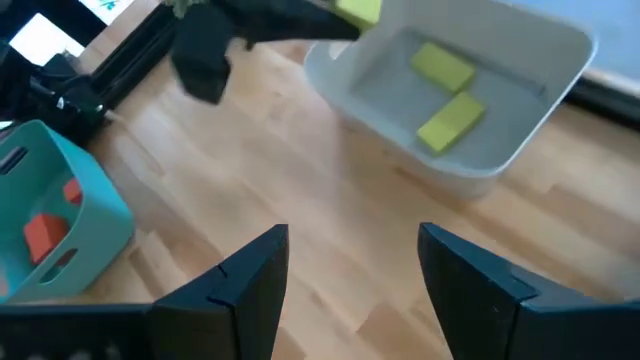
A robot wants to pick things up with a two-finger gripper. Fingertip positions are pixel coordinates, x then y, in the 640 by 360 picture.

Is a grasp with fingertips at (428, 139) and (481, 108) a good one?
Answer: No

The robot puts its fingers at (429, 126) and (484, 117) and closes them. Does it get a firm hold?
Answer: No

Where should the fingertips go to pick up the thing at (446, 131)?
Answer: [[430, 112], [472, 143]]

